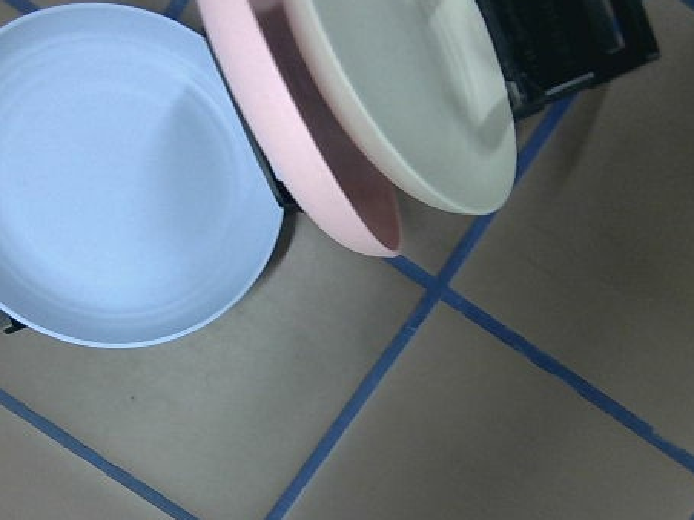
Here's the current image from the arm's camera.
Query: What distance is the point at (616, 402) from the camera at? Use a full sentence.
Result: The point at (616, 402) has a depth from the camera of 48.9 centimetres.
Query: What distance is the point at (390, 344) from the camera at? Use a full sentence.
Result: The image puts the point at (390, 344) at a depth of 48.7 centimetres.
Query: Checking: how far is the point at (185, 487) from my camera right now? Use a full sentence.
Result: The camera is separated from the point at (185, 487) by 49.6 centimetres.
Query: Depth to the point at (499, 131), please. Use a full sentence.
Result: The camera is separated from the point at (499, 131) by 44.0 centimetres.
